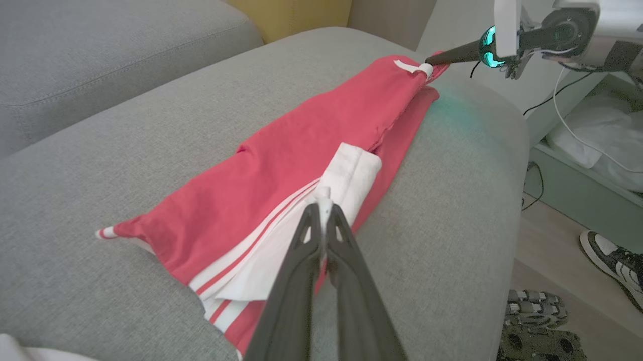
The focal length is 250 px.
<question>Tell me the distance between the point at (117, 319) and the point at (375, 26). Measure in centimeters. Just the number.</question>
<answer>95.0</answer>
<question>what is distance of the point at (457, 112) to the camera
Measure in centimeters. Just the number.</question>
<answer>37.9</answer>
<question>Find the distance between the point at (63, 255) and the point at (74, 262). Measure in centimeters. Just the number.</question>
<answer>1.3</answer>
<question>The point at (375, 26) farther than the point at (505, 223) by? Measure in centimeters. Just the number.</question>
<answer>51.8</answer>
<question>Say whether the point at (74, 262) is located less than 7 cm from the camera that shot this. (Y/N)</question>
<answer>N</answer>
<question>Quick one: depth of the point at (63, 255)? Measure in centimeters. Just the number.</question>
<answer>17.4</answer>
